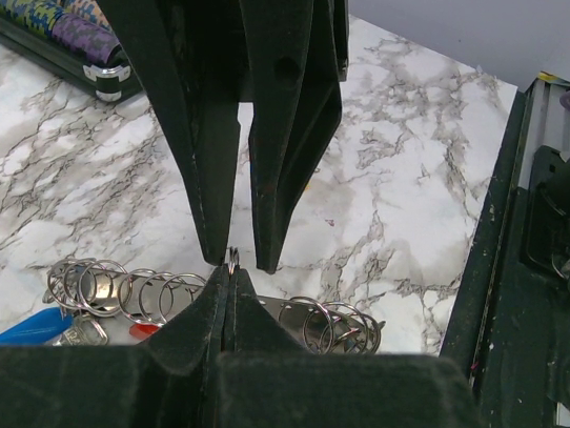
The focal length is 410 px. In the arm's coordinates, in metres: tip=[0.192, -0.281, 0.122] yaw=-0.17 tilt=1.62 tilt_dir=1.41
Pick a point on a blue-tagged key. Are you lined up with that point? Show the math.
Blue-tagged key: pixel (46, 323)
Spot straight below the gripper: (203, 392)
Offset right in the image: about -0.090 m
Offset up in the image: about 0.027 m
Image right, in the arm's axes = (cos(yaw), sin(yaw)) = (cos(-0.17), sin(-0.17)) = (0.986, -0.169)
Image up, in the arm's axes = (-sin(yaw), cos(yaw)) = (0.169, 0.986)
Move = offset right * image right + offset up * image up = -0.090 * (0.986, -0.169) + 0.027 * (0.169, 0.986) = (-0.084, 0.042) m
New position = tip + move = (0.192, -0.281) + (-0.084, 0.042) = (0.108, -0.239) m
Length of the move = sqrt((-0.084)^2 + 0.042^2) = 0.094 m
Lined up (within 0.02 m)? 0.094 >= 0.02, so no
